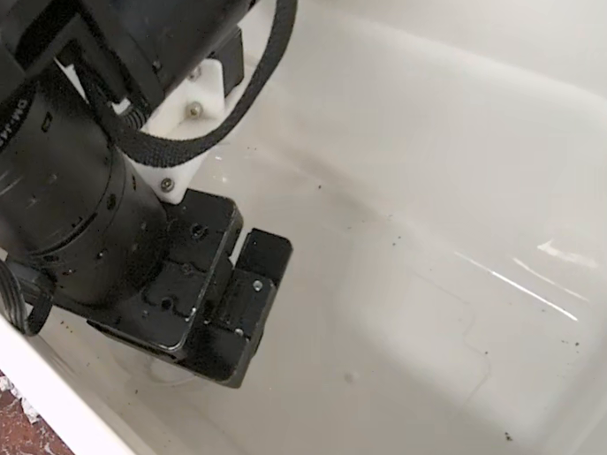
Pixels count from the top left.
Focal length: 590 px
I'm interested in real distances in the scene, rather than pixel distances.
Straight-line distance, the spot at pixel column 437, row 59 to the spot at pixel column 451, row 98? No need to be exact.

2 cm

How far is the spot at pixel column 451, row 98 from where the picture was taken? No need to be exact.

32 cm

How far does the spot at pixel column 204, row 337 lie from the point of view of this shot? No need to be exact.

25 cm

Tell me the distance from the viewpoint to the spot at pixel column 542, row 418. No need to be exact.

34 cm

What is the depth value of the spot at pixel column 24, row 178? No need to be exact.

16 cm

